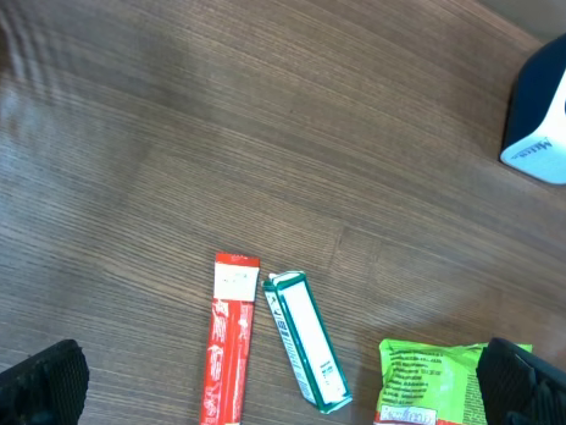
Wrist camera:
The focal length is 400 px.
Query: The green snack bag near (428, 404) - right of the hand or not?
a) Yes
b) No
Result: a
Query: What vertical offset, in the gripper frame, lies between the green snack bag near (428, 404) and the gripper's approach axis?
a) 0.190m down
b) 0.190m up
Result: a
Query: Give the along-axis distance from the fingertip plane to the green snack bag near (428, 404).
a) 0.017m
b) 0.070m
c) 0.035m
d) 0.141m
Result: d
